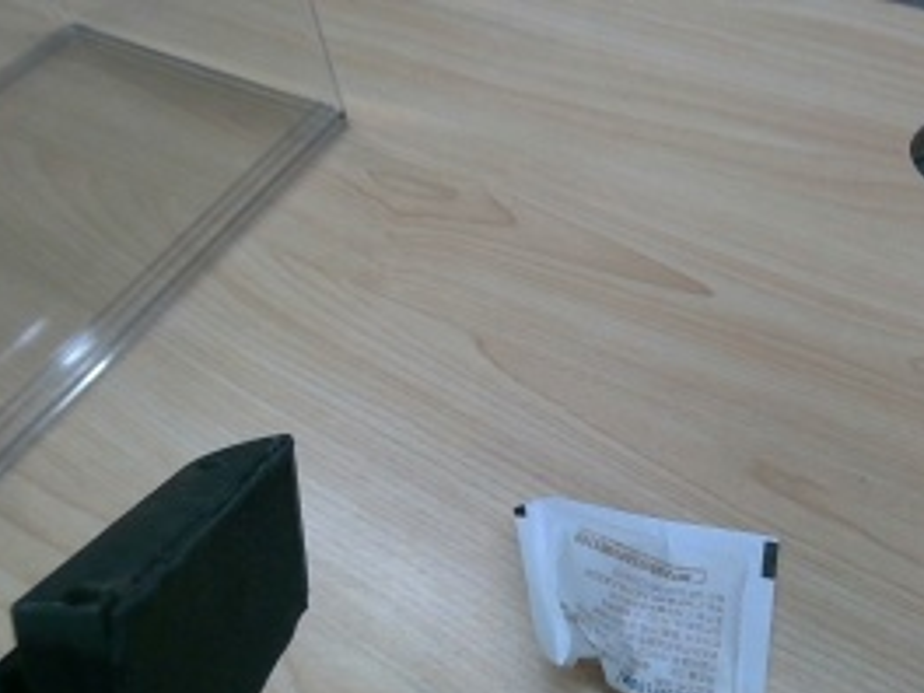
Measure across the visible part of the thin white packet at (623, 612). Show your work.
True size ≈ 5.9 cm
Opposite edges: (529, 594), (766, 639)
Apparent size = √((766 − 529)² + (639 − 594)²) = 241 px
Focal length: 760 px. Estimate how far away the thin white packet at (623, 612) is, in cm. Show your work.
Distance = focal length × true size ÷ apparent size = 760 × 5.9 ÷ 241 = 18.6 cm
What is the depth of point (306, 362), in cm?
23.3
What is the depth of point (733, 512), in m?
0.202
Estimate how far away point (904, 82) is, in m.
0.295
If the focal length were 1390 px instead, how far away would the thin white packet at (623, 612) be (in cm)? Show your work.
Distance = focal length × true size ÷ apparent size = 1390 × 5.9 ÷ 241 = 34.0 cm
